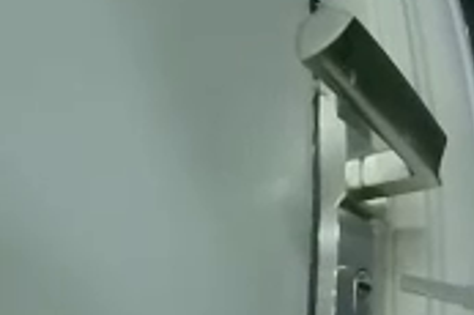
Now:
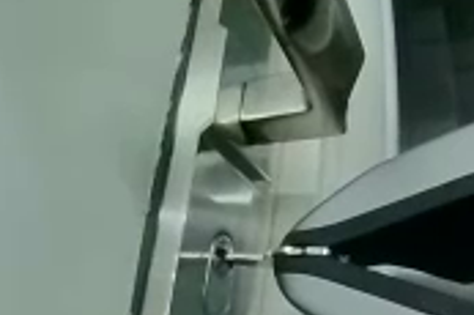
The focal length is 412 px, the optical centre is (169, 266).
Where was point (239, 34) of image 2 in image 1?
[353, 125]
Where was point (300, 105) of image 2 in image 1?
[404, 173]
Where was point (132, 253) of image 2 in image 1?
[303, 292]
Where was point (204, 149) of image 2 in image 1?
[341, 207]
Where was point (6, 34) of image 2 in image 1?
[218, 172]
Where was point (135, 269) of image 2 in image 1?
[307, 304]
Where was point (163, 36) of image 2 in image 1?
[298, 133]
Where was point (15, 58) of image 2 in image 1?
[226, 187]
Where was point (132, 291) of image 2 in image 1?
out of view
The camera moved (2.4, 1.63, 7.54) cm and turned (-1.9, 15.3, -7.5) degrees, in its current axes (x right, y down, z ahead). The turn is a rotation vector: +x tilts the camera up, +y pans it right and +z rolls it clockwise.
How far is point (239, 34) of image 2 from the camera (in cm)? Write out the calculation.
Match in image 1: (353, 125)
Lens distortion: too large to triangulate
Estimated depth ≈ 16.9 cm
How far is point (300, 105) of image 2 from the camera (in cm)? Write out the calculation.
Match in image 1: (404, 173)
Lens distortion: too large to triangulate
Estimated depth ≈ 15.2 cm
